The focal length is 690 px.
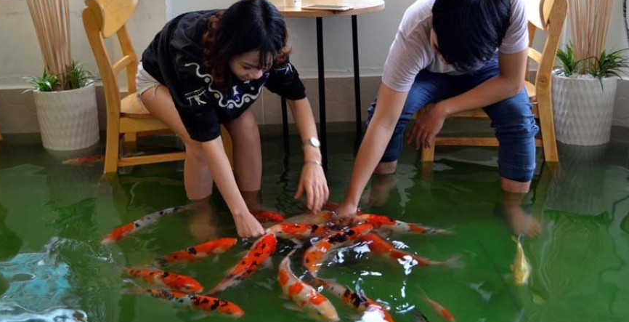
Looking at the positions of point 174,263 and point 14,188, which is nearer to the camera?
point 174,263

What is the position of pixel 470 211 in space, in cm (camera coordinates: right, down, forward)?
(62, 20, 278)

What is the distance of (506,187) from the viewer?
9.69 ft

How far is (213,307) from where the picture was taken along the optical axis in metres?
2.05

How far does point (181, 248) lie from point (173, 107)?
0.57 meters

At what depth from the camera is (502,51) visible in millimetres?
2593

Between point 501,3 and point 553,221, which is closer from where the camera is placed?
point 501,3

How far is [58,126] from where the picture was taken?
3610mm

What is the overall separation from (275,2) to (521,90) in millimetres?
1212

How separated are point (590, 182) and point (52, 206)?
2332mm

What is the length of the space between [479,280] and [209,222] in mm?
1066

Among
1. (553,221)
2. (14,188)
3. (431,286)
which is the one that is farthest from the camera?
(14,188)

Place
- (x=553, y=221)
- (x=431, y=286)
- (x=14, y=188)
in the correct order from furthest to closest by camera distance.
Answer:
(x=14, y=188), (x=553, y=221), (x=431, y=286)

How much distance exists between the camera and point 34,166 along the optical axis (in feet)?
11.3

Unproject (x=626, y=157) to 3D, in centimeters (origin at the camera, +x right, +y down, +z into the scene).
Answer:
(150, -2, 335)

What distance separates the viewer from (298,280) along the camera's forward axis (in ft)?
6.98

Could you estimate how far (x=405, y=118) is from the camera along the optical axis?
2907 mm

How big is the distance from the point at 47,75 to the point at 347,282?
221 centimetres

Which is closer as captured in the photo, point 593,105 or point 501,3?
point 501,3

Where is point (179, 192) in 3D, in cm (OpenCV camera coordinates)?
(-59, 14, 305)

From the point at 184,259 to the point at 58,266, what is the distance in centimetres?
44

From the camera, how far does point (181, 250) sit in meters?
2.46

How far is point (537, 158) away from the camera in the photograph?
3.35 meters
